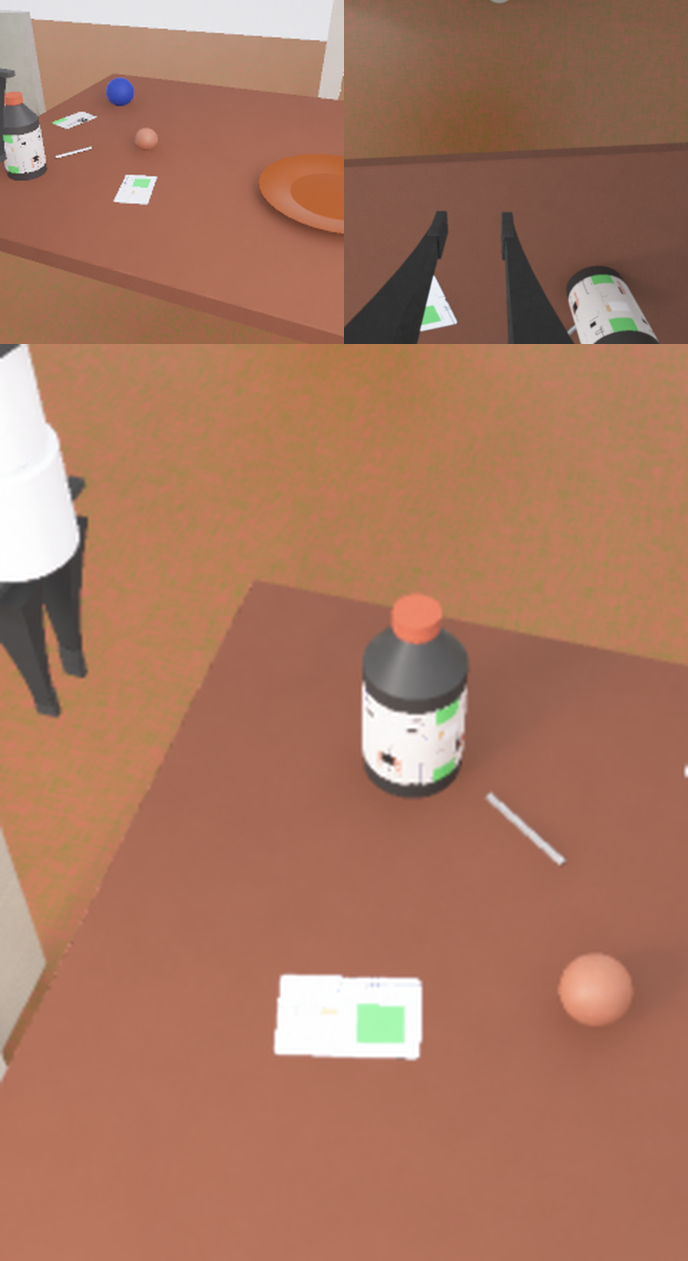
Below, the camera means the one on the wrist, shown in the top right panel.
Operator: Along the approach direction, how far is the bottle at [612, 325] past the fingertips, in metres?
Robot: 0.063 m
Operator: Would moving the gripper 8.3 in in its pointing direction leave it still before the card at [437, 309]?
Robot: no
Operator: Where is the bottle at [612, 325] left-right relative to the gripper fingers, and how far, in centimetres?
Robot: right 11.9 cm
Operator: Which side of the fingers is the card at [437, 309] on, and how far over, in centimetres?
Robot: left 6.0 cm
